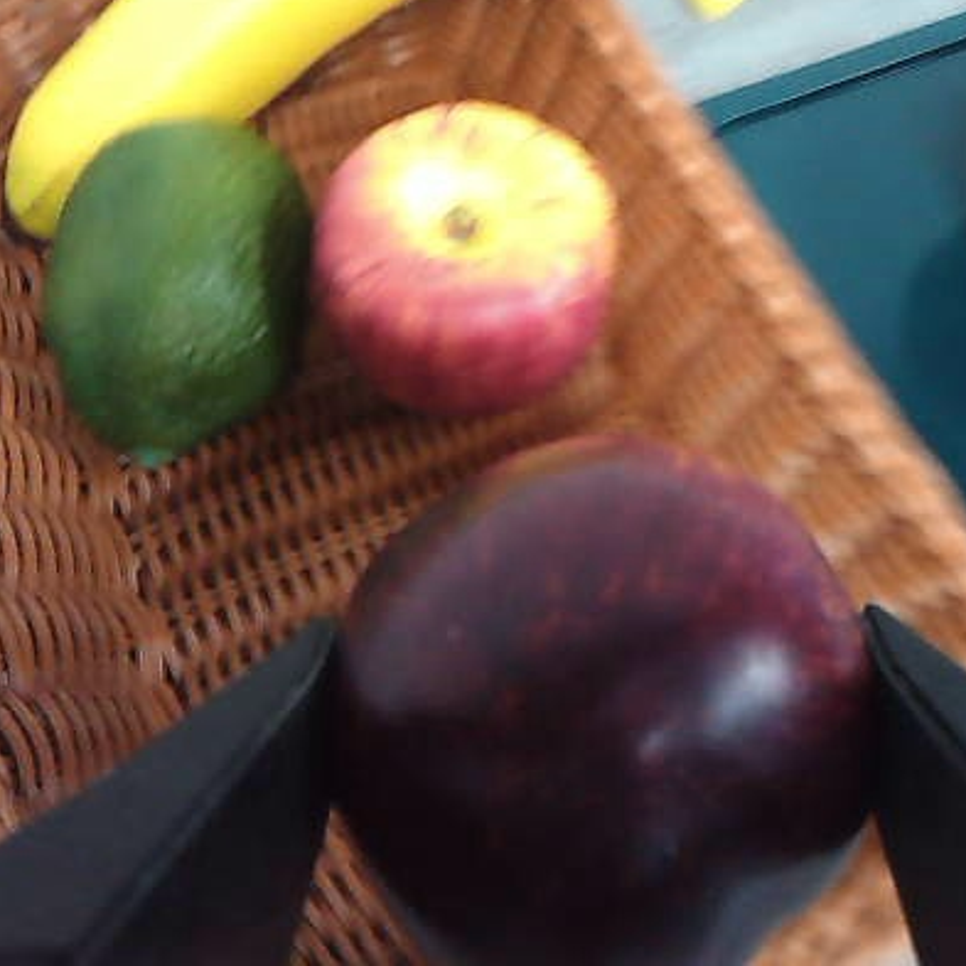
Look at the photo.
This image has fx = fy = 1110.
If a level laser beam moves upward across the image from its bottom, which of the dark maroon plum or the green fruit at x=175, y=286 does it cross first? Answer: The dark maroon plum.
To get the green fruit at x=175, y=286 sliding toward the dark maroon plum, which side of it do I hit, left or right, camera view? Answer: Left.
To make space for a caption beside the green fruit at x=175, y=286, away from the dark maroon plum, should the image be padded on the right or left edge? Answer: Left.
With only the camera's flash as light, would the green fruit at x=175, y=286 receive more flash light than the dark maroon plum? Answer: No.
